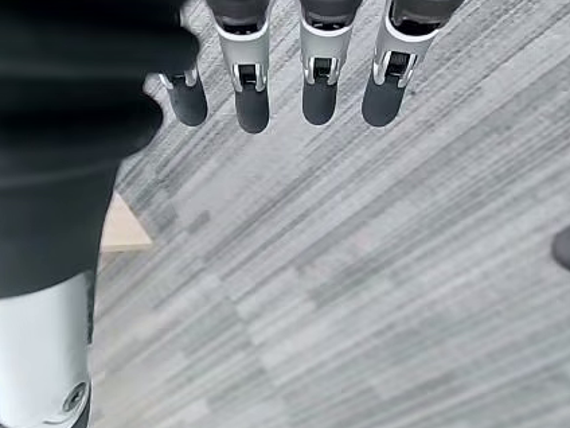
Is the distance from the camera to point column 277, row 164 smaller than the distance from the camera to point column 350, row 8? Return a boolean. false
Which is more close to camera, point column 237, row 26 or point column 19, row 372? point column 19, row 372
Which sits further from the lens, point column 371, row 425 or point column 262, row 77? point column 371, row 425
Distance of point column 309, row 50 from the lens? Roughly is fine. 15 centimeters
